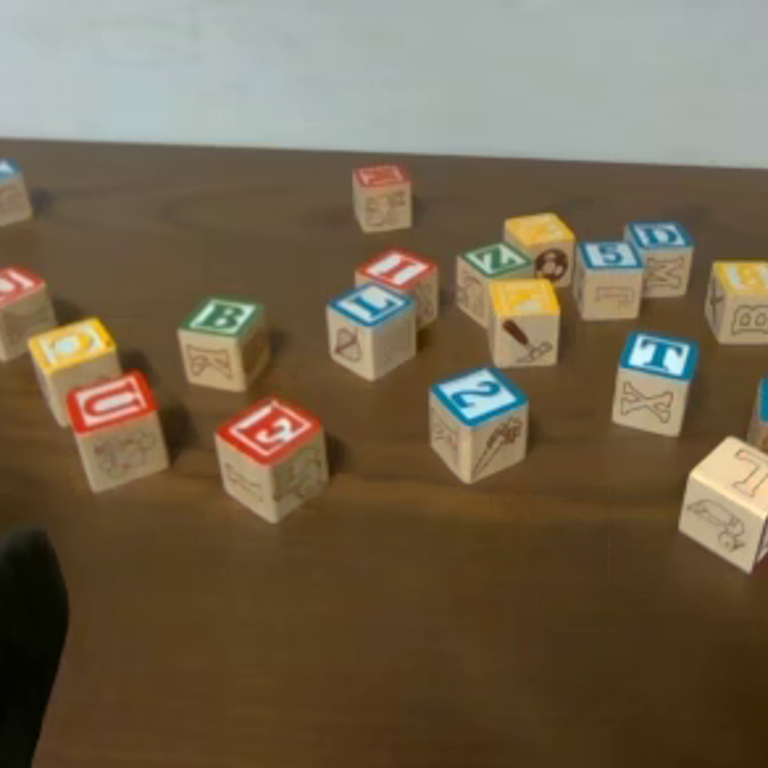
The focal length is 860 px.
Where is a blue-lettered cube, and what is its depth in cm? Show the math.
Pixel: (480, 408)
Edge pixels: (463, 374), (496, 472)
Size in the image = sqrt((496 - 463)^2 + (472 - 374)^2) = 103 px
Real size: about 4.1 cm
Depth = focal length * real size / size in the image = 860 * 4.1 / 103 = 34.2 cm
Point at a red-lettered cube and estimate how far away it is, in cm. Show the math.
Pixel: (269, 440)
Edge pixels: (226, 489), (320, 426)
Size in the image = sqrt((320 - 226)^2 + (489 - 426)^2) = 113 px
Real size: about 4.5 cm
Depth = focal length * real size / size in the image = 860 * 4.5 / 113 = 34.2 cm
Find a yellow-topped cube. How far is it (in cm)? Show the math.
Pixel: (522, 298)
Edge pixels: (524, 280), (524, 364)
Size in the image = 364 - 280 = 84 px
Real size: about 4.0 cm
Depth = focal length * real size / size in the image = 860 * 4.0 / 84 = 41.0 cm
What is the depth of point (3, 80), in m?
0.615
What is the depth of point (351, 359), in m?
0.397
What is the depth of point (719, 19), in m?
0.564
